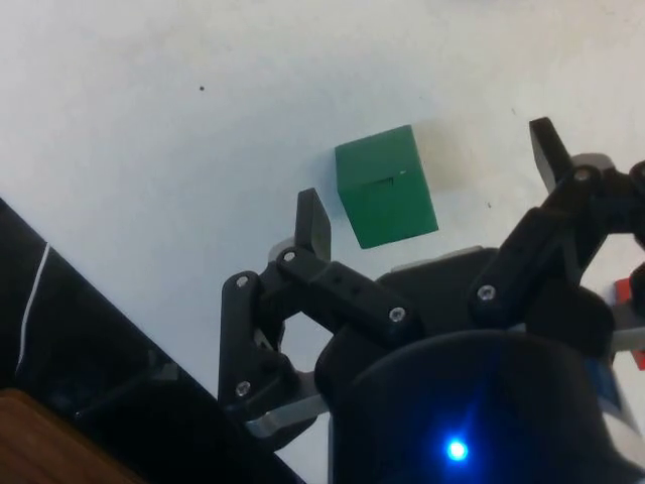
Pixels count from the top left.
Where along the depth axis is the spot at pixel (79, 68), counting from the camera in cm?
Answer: 35.8 cm
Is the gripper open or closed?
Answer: The gripper is open, with its two fingers spread apart.
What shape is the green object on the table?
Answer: It is a block shaped like a cube.
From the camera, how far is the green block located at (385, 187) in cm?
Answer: 35.3 cm
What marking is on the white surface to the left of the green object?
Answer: A small dark dot
